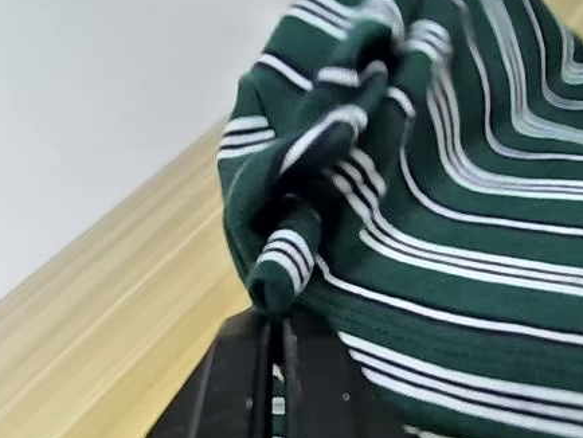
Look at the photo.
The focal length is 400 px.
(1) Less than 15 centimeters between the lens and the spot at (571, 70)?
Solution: no
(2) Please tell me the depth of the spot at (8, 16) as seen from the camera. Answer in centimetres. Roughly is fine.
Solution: The range from the camera to the spot at (8, 16) is 58 centimeters.
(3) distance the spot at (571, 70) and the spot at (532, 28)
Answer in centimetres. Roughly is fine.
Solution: A string stretched from the spot at (571, 70) to the spot at (532, 28) would measure 4 centimeters.
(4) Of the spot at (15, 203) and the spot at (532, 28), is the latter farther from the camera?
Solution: no
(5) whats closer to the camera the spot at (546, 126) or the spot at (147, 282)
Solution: Depth-wise, of the spot at (546, 126) and the spot at (147, 282), the nearer is the spot at (546, 126).
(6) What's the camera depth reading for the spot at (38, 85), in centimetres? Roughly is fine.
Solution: The spot at (38, 85) has a depth from the camera of 60 centimeters.
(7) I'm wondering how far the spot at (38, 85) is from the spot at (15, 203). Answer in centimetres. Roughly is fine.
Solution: The segment joining the spot at (15, 203) and the spot at (38, 85) has a length of 18 centimeters.
